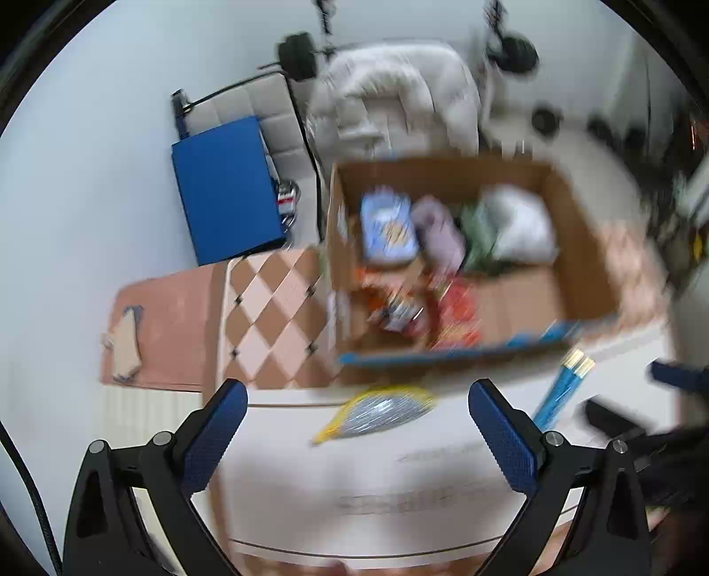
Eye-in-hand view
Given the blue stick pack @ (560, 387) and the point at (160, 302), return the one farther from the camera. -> The point at (160, 302)
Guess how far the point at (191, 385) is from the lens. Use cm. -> Approx. 36.0 centimeters
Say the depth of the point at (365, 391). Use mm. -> Approx. 329 millimeters
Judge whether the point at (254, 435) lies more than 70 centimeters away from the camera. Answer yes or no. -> No
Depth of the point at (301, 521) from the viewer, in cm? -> Approx. 26.8 centimeters
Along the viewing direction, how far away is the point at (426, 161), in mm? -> Approx. 326 millimeters
